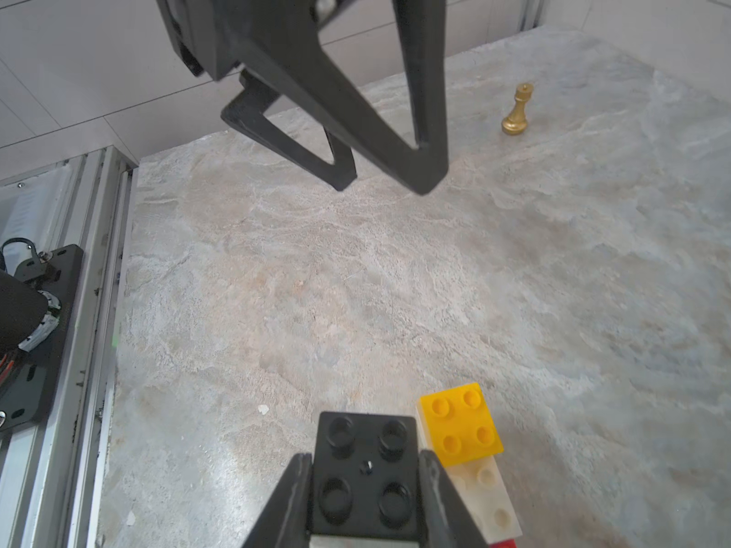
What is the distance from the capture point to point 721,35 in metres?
0.37

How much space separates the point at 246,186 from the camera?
0.42 m

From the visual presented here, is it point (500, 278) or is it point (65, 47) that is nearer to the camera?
point (500, 278)

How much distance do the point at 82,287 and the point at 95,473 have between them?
0.20m

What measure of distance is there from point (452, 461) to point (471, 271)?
183 mm

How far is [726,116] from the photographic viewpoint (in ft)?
1.21

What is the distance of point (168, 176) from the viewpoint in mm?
457

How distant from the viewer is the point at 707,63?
387 millimetres

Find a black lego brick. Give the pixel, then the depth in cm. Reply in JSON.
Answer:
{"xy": [364, 475], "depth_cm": 8.1}

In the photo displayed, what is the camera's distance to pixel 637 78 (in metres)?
0.43

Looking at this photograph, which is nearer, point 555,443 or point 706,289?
point 555,443

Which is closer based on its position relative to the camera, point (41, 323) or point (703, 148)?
point (41, 323)

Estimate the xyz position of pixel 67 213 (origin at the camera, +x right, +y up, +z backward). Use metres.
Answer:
(-0.413, 0.077, -0.424)

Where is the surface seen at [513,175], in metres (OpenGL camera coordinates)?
(0.168, 0.103, -0.358)

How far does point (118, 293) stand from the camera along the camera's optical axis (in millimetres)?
339

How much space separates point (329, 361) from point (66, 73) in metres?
0.54

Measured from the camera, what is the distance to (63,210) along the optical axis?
43.0 centimetres

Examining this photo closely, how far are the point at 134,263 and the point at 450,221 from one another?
368 mm
